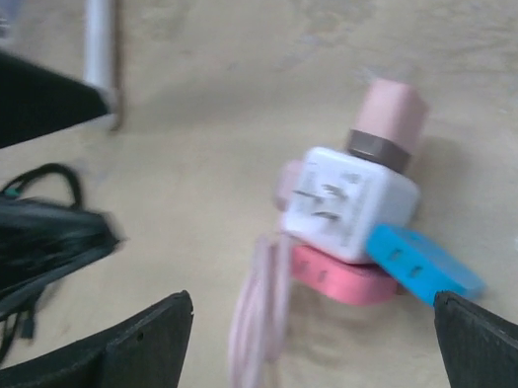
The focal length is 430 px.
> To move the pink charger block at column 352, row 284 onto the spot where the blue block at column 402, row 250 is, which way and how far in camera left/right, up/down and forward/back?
2.3cm right, 1.9cm up, 1.5cm back
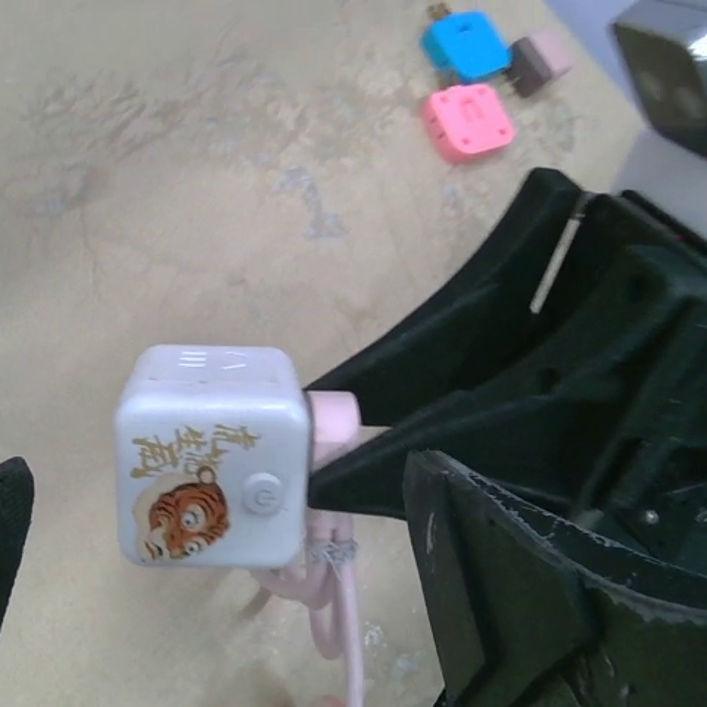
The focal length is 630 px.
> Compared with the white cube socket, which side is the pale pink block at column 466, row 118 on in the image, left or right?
Right
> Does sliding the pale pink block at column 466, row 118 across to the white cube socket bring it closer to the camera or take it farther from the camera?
Closer
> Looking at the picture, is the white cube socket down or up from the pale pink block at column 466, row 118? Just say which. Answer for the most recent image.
Down
